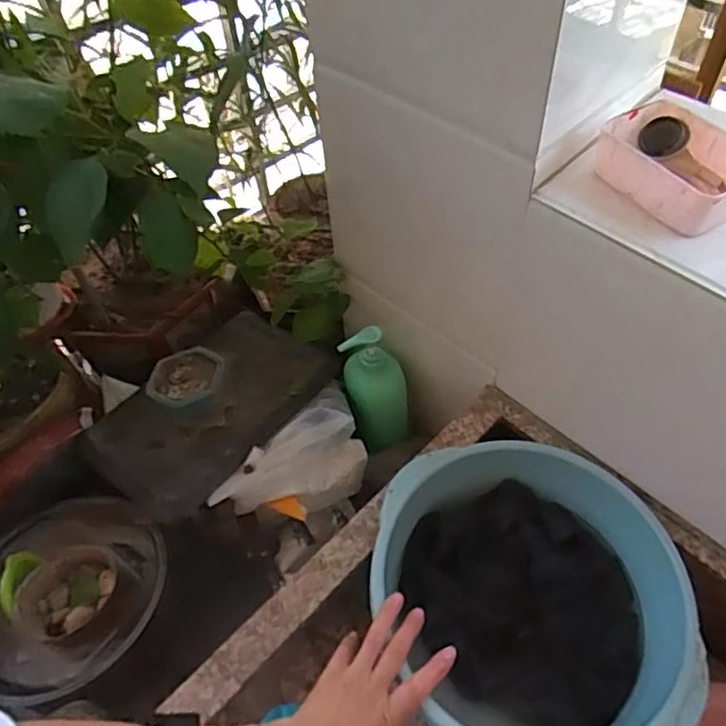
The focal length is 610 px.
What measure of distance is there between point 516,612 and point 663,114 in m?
0.500

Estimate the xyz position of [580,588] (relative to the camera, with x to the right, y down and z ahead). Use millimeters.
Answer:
(223, 229, 624)

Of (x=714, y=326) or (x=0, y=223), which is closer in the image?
(x=0, y=223)

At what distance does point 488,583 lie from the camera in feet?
2.083

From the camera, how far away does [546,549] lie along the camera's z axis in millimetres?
648

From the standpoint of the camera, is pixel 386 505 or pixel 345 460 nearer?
pixel 386 505

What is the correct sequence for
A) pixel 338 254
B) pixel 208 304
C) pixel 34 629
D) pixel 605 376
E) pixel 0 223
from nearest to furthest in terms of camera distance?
pixel 0 223, pixel 605 376, pixel 34 629, pixel 338 254, pixel 208 304

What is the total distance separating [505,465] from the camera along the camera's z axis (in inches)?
27.17

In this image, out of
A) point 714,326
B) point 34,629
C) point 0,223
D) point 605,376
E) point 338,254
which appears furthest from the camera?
point 338,254

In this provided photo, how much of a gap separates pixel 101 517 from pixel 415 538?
1.450ft

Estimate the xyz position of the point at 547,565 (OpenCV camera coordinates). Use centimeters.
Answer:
(19.4, 20.9, 63.8)

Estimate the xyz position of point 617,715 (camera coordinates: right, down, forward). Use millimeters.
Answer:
(240, 328, 578)

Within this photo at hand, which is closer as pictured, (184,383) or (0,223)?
(0,223)

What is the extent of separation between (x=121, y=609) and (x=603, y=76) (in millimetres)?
792

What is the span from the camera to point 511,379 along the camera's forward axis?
28.76 inches

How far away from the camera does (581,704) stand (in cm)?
58.9

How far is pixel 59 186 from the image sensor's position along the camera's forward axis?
522 millimetres

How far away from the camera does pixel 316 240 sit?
1.053 metres

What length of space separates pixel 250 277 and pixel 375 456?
305mm

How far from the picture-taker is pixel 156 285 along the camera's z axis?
97.8 centimetres

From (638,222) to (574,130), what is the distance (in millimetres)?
105

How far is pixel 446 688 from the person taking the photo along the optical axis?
611mm

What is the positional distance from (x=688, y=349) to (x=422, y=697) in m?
0.436
